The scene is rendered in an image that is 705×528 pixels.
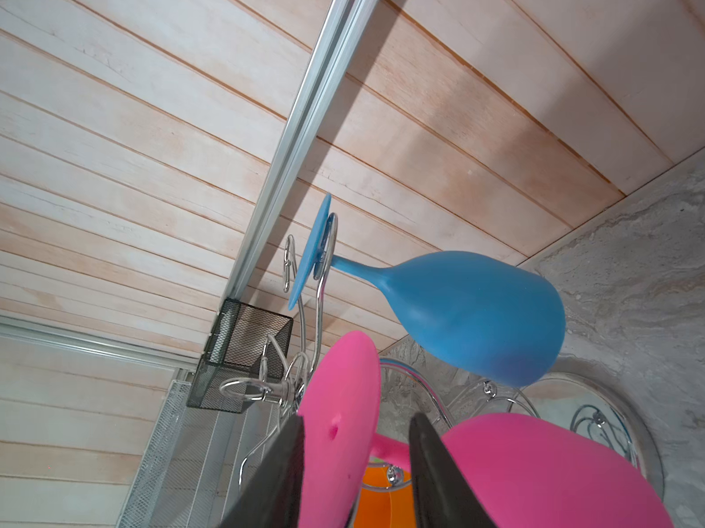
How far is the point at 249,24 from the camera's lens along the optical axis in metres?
0.273

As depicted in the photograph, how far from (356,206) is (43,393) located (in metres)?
0.857

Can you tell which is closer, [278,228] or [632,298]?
[632,298]

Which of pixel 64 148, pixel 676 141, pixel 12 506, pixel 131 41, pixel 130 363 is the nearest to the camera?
pixel 131 41

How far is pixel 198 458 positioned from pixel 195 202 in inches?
23.53

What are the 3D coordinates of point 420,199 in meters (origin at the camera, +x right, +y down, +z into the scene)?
(0.094, -0.084, 0.408)

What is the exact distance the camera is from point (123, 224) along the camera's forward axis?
491mm

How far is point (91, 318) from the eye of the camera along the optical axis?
722mm

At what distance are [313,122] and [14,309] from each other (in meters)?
0.877

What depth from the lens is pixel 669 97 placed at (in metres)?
0.287

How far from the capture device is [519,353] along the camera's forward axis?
0.177 m

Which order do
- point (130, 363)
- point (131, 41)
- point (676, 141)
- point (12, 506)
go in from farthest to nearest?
point (130, 363) → point (12, 506) → point (676, 141) → point (131, 41)

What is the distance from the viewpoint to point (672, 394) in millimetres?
271

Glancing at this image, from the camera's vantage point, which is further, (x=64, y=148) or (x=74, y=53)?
(x=64, y=148)

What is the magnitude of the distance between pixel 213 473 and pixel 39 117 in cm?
72.2

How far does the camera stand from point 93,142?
1.250 ft

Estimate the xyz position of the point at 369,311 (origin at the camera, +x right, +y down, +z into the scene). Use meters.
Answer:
(0.035, 0.094, 0.638)

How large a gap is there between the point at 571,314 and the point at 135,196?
617 millimetres

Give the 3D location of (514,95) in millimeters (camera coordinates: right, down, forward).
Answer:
(165, -161, 299)

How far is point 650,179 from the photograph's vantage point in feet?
1.151

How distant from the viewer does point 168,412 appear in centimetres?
71.8

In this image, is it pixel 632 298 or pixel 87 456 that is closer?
pixel 632 298

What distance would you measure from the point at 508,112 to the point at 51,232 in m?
0.712
